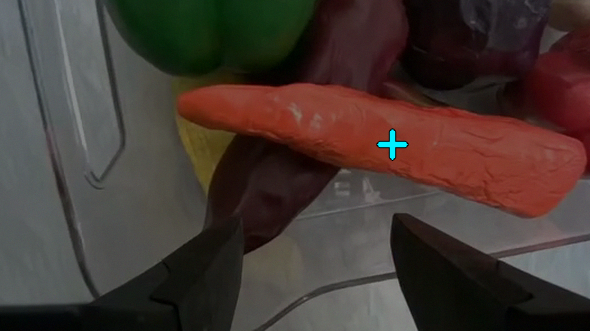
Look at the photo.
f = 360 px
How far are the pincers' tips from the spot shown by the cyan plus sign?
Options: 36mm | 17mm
36mm
